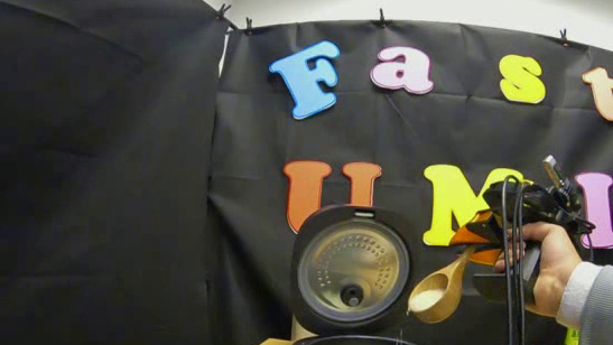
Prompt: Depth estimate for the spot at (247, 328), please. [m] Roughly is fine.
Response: 1.05

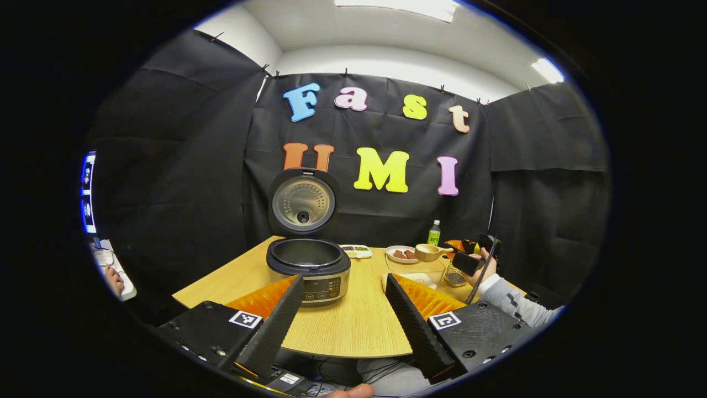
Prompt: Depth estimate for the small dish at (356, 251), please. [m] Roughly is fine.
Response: 0.82

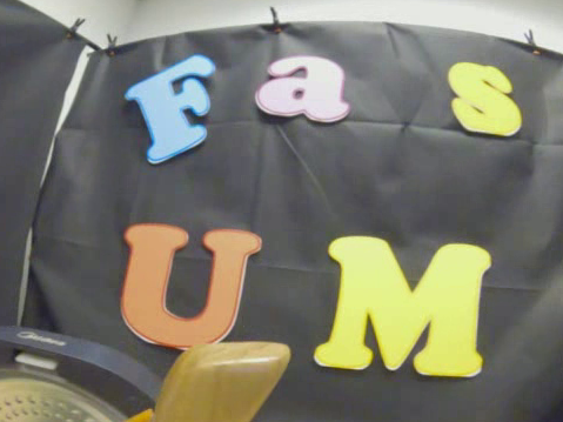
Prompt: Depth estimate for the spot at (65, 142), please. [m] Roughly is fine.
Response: 0.99

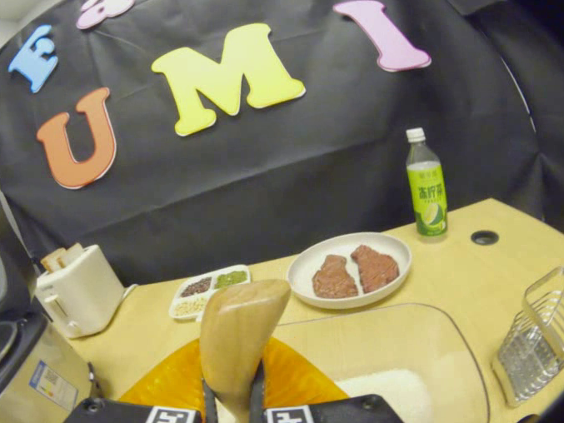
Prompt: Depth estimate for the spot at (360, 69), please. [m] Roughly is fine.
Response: 0.59

